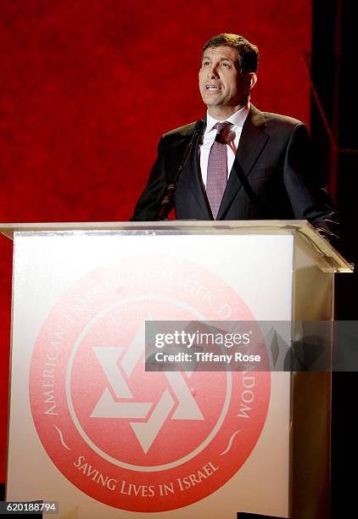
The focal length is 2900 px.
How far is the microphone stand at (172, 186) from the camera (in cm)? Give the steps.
Opposite edges: (198, 129), (160, 219)
Actual span ≈ 26.0 cm
Span in the image = √((198 - 160)² + (219 - 129)²) = 98 px
Distance from the camera = focal length · actual span / span in the image = 2900 · 26.0 / 98 = 769.4 cm
